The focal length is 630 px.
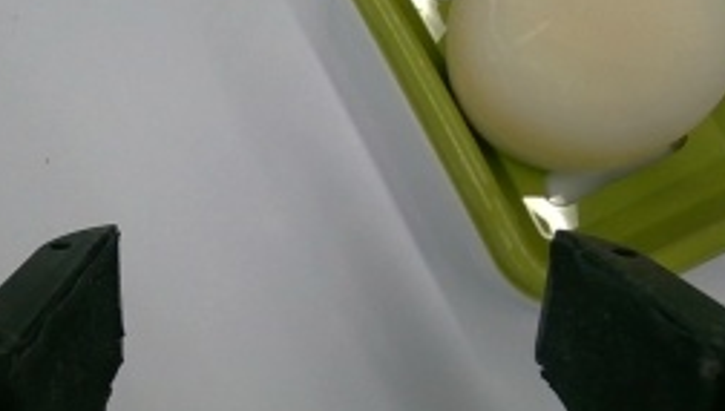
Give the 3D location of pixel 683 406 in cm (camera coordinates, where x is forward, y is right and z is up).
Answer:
(7.2, 3.4, -2.2)

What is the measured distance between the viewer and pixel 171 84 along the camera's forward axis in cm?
19.3

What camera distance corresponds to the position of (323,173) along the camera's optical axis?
191 mm

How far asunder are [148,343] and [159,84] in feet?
0.267

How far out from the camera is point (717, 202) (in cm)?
17.0

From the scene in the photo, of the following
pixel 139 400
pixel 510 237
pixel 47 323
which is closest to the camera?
pixel 47 323

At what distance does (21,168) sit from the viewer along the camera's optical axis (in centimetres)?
18.8

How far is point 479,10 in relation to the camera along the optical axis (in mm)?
157

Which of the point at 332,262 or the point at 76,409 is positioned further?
the point at 332,262

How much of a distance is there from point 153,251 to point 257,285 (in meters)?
0.034

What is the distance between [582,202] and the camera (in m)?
0.184

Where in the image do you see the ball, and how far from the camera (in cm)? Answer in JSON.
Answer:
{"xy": [594, 33], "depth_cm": 15.2}

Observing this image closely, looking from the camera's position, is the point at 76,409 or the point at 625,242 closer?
the point at 76,409

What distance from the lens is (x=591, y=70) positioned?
0.151 m

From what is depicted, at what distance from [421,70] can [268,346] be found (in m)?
0.089

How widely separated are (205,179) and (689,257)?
0.129 meters

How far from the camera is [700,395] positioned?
7.0 centimetres

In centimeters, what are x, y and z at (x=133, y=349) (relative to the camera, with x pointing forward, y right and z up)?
(18.1, -6.9, -4.4)
